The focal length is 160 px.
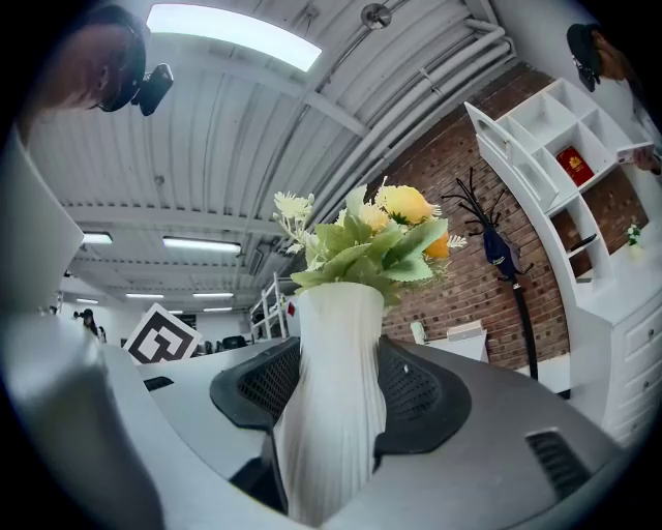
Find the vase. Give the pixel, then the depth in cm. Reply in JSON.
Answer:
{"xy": [332, 399], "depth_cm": 7.5}

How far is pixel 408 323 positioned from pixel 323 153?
2026 millimetres

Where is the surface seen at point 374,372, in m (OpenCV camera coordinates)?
(0.025, 0.069, 0.086)

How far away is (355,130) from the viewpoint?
4.081ft

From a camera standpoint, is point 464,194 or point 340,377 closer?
point 340,377

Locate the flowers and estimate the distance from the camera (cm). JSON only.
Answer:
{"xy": [371, 243], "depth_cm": 10.1}

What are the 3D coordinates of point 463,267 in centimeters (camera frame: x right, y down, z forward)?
(96.1, 2.4, 98.4)

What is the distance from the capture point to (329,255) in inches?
4.20

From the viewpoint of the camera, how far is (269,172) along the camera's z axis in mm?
1640

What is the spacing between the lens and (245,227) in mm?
2169

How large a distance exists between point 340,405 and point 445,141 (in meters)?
1.82

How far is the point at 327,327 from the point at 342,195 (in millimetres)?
1900

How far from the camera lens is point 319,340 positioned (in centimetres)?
9.2

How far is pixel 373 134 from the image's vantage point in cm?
113.9

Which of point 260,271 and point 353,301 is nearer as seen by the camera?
point 353,301

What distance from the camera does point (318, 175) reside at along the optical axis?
187.5cm

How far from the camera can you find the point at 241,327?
4.13 m

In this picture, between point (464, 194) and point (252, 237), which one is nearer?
point (464, 194)

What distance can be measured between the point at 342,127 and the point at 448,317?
2.05 m
